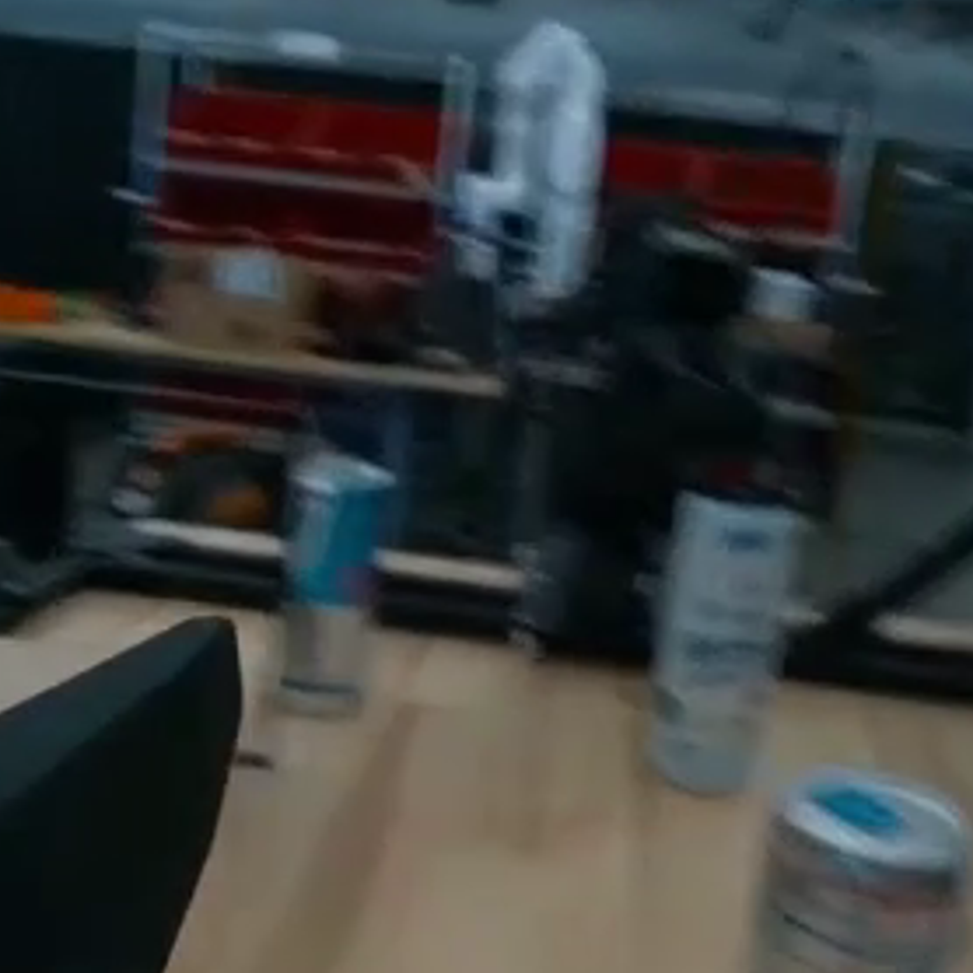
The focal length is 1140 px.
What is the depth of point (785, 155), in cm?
466.0
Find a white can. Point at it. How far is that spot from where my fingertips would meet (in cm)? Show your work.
Where the fingertips would meet: at (674, 686), depth ≈ 11.0 cm
White can: at (726, 582), depth ≈ 56.5 cm
Forward = object depth - fingertip depth = 56.5 - 11.0 = 45.5 cm
Right of the fingertips ≈ 6.8 cm
Down from the fingertips ≈ 2.8 cm
Distance = √(forward² + right² + down²) = √(45.5² + 6.8² + 2.8²) = 46.1 cm
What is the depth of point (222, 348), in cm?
303.1
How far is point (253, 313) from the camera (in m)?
3.05
